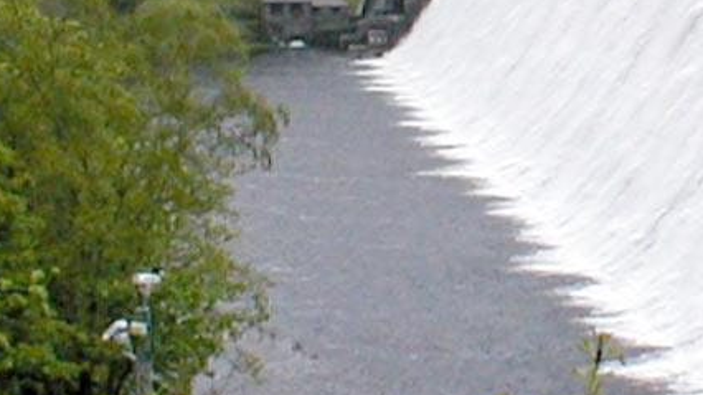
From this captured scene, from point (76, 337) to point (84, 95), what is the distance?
17.9ft

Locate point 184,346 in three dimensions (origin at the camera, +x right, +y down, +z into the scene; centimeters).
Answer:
(-268, 238, 3201)

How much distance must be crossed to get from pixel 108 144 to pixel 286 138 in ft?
127

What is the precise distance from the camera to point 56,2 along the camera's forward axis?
124 ft

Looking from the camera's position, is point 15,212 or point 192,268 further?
point 192,268

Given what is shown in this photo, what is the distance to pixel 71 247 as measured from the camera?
30.4 meters

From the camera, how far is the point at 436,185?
58752 millimetres

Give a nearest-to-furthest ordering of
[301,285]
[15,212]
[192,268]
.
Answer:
[15,212] < [192,268] < [301,285]

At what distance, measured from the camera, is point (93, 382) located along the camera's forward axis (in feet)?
95.3

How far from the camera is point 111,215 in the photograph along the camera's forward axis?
30.7 metres

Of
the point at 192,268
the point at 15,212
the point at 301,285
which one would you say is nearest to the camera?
the point at 15,212

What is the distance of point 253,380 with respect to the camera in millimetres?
38698

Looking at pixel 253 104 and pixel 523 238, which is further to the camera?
pixel 523 238

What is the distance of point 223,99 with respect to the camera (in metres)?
37.8

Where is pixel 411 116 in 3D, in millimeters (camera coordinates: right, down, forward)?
(2273, -3055, 74338)

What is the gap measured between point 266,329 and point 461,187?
17.5 metres

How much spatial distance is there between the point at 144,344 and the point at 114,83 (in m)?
10.1

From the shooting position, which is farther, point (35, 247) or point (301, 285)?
point (301, 285)

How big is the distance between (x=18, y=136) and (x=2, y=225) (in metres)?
2.65

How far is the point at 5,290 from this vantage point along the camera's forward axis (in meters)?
13.3

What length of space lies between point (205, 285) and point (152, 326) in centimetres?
504

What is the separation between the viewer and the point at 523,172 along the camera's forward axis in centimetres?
5852

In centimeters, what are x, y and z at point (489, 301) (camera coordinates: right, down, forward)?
(306, 231, 4365)
